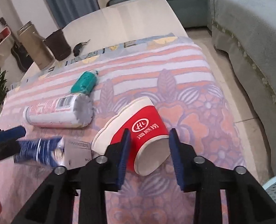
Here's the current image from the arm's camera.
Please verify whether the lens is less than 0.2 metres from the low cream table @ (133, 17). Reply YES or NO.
NO

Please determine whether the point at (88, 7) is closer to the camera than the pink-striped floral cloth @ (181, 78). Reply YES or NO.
NO

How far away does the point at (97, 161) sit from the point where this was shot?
I'd say 0.080 metres.

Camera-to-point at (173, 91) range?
The point at (173, 91) sits about 0.194 metres away.

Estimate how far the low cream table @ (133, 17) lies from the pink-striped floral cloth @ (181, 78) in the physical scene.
Roughly 0.416 metres.

